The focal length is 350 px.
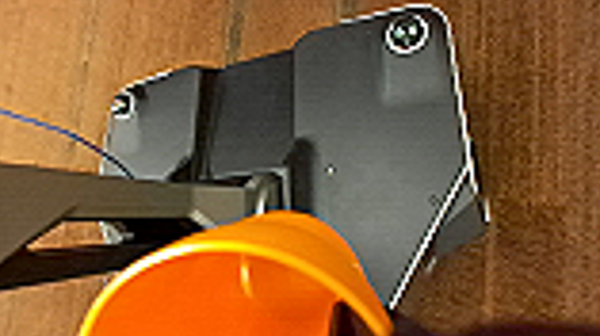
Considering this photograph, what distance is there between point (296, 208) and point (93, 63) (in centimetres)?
103.9

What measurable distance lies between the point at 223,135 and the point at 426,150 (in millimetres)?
331

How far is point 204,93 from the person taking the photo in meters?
0.613

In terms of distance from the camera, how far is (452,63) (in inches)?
17.11

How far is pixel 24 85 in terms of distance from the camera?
130.2 centimetres

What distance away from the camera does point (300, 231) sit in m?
0.151

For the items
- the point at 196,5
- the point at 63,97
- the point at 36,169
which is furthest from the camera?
the point at 63,97

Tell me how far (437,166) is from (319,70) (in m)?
0.220

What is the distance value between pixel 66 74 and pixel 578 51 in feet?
4.724

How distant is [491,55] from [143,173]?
27.11 inches

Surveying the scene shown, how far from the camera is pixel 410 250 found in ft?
1.329

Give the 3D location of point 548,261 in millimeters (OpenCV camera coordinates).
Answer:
(435, 164, 594)

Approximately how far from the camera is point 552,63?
0.622m

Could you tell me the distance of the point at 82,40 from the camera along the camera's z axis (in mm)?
1198

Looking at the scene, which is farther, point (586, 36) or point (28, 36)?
point (28, 36)

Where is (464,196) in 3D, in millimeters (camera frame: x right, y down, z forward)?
(194, 34, 403)

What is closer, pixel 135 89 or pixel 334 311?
pixel 334 311

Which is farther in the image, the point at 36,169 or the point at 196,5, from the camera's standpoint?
the point at 196,5

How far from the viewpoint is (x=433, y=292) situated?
0.658 m

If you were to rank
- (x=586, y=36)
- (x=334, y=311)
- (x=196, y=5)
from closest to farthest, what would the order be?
(x=334, y=311), (x=586, y=36), (x=196, y=5)

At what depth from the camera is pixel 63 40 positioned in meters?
1.242

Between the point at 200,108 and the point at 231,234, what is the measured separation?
51.1 centimetres

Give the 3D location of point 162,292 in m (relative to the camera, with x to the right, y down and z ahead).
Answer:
(-0.057, 0.051, 0.144)
